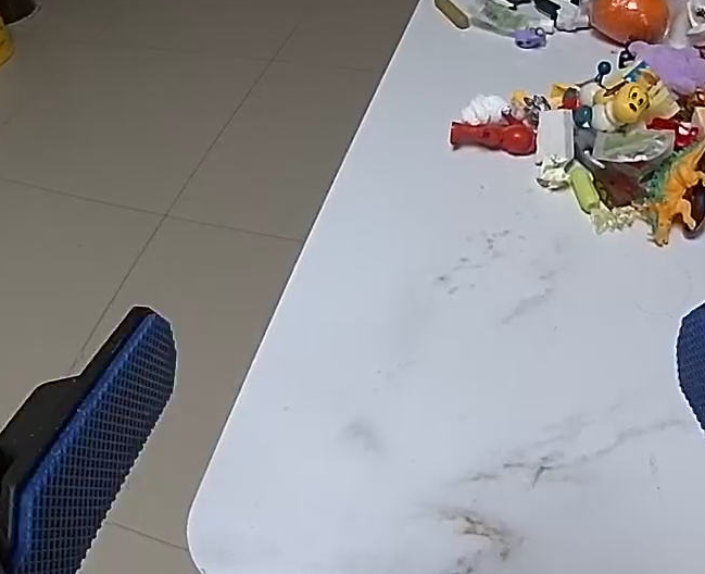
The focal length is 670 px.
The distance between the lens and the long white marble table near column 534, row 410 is 0.47 m.
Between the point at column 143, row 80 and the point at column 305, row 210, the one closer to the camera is the point at column 305, row 210.
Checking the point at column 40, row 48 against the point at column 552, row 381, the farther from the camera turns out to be the point at column 40, row 48.
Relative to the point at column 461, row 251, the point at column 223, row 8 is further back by 1.87 m.
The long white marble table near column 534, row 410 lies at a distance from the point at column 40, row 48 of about 2.48 m.
